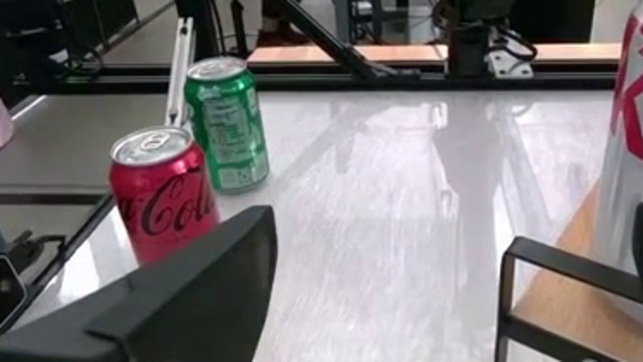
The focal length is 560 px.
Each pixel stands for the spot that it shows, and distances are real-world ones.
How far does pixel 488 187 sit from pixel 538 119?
17.0 cm

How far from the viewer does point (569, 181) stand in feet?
1.803

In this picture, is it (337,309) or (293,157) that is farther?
(293,157)

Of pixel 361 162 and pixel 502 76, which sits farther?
pixel 502 76

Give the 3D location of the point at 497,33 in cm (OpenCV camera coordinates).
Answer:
(24.5, -20.6, 74.1)

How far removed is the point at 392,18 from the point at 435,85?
9.022ft

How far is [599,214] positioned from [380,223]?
13.37 inches

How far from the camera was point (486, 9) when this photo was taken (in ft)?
2.224

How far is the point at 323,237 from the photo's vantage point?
20.71 inches

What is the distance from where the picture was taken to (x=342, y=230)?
0.533 meters

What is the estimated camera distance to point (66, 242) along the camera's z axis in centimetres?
55.5

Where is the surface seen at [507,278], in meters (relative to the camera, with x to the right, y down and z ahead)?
(0.071, 0.037, 0.207)

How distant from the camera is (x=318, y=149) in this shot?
67.4 centimetres

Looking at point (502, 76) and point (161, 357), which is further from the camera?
point (502, 76)

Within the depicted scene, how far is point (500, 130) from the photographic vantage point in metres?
0.661

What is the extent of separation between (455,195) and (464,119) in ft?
0.567

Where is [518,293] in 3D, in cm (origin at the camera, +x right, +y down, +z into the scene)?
(8.0, 4.6, 22.0)

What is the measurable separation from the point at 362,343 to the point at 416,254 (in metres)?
0.108

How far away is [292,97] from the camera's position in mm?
813

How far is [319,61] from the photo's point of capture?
892mm

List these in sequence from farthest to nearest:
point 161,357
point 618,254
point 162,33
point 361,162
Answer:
1. point 162,33
2. point 361,162
3. point 618,254
4. point 161,357

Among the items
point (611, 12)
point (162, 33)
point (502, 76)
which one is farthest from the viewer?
point (162, 33)

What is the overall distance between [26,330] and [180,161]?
0.349 metres
